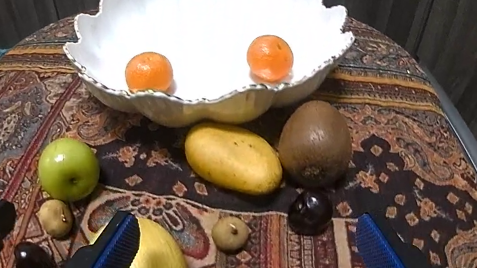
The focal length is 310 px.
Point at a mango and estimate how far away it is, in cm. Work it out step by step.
Position in the image: (227, 154)
Endpoints: (184, 143), (281, 171)
Size in pixels = sqrt((281 - 184)**2 + (171 - 143)**2) = 101 px
Real size ~ 7.1 cm
Depth = focal length * real size / size in pixels = 310 * 7.1 / 101 = 21.8 cm
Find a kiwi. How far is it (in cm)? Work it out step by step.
Position in the image: (316, 138)
Endpoints: (288, 173), (344, 118)
Size in pixels = sqrt((344 - 288)**2 + (173 - 118)**2) = 78 px
Real size ~ 5.4 cm
Depth = focal length * real size / size in pixels = 310 * 5.4 / 78 = 21.5 cm
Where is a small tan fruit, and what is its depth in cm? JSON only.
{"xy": [54, 213], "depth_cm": 17.6}
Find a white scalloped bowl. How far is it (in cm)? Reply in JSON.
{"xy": [196, 18], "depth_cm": 39.2}
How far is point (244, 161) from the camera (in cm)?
20.6
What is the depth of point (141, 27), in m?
0.36
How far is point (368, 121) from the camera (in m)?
0.28
